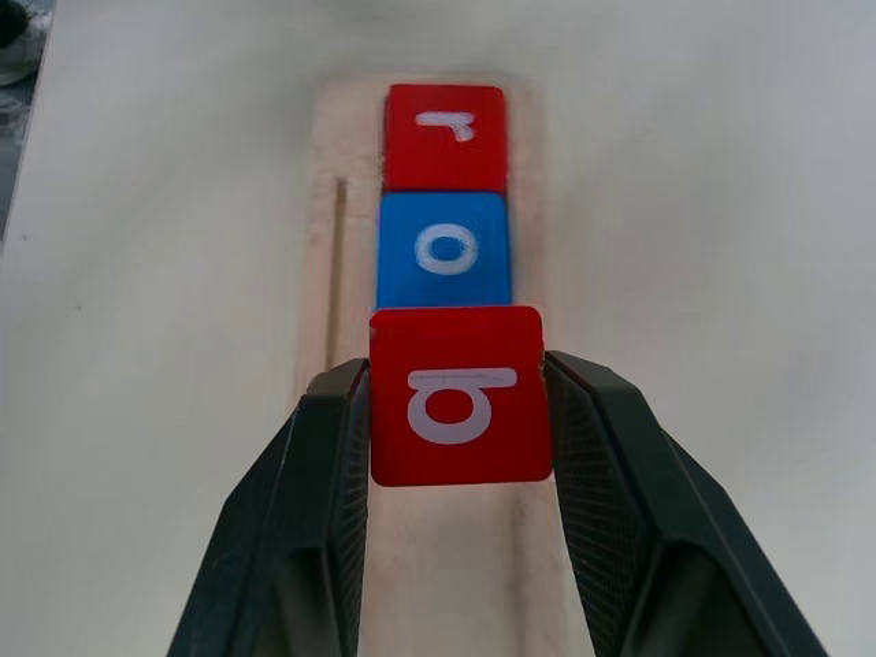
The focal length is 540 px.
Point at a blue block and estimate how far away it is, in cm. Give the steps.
Position in the image: (442, 238)
Edge pixels: (379, 250), (508, 250)
Span in the image = 508 - 379 = 129 px
Actual span ≈ 3.0 cm
Distance from the camera = focal length × actual span / span in the image = 540 × 3.0 / 129 = 12.6 cm
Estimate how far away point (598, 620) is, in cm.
7.1
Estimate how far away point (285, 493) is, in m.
0.06
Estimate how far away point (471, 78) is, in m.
0.16
